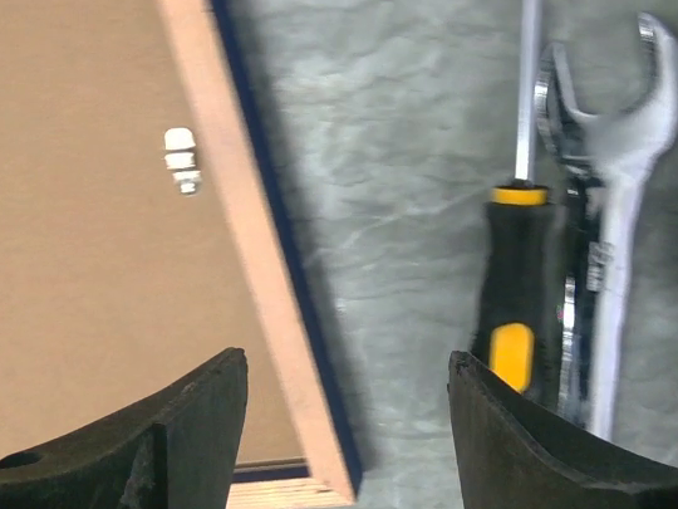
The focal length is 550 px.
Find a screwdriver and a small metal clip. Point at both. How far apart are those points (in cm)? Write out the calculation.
Screwdriver: pixel (517, 298), depth ~ 17.4 cm
Small metal clip: pixel (181, 151), depth ~ 19.0 cm
Gap in the image plane ~ 12.4 cm
Depth gap = 19.0 - 17.4 = 1.6 cm
Total distance = sqrt(gap in the image plane**2 + depth gap**2) = sqrt(12.4**2 + 1.6**2) = 12.5 cm
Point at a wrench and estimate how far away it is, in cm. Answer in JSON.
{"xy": [605, 147], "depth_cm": 16.7}
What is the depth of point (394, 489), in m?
0.232
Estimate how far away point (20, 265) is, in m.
0.217
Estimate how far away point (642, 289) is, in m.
0.185
